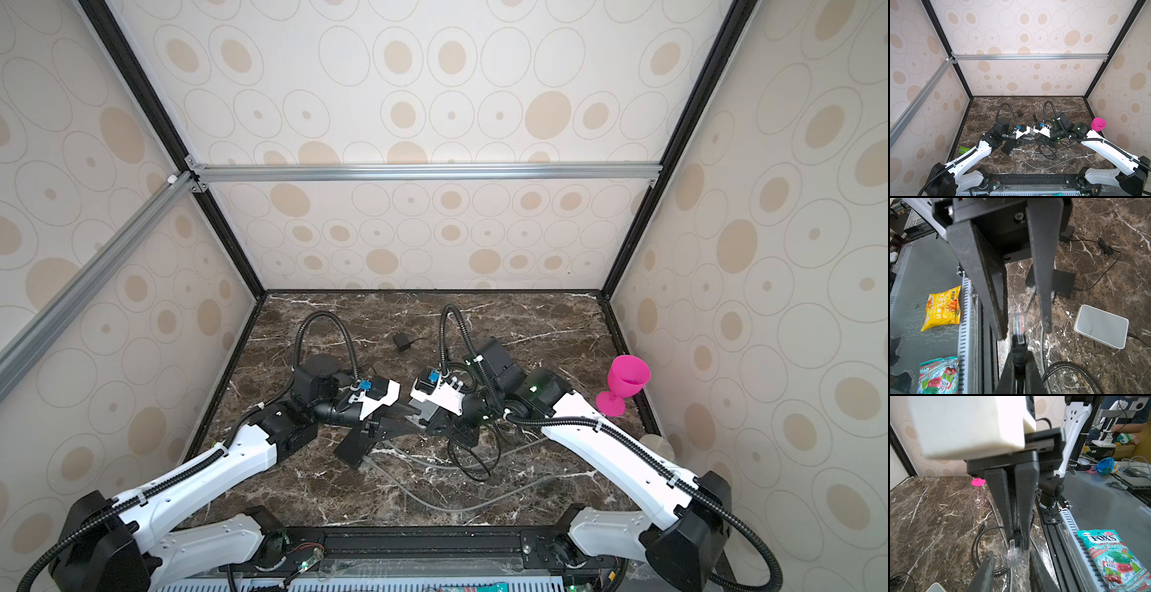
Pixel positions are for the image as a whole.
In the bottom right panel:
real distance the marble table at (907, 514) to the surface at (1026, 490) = 55.0 cm.
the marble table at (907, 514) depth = 39.9 cm.
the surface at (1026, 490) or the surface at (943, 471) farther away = The surface at (943, 471).
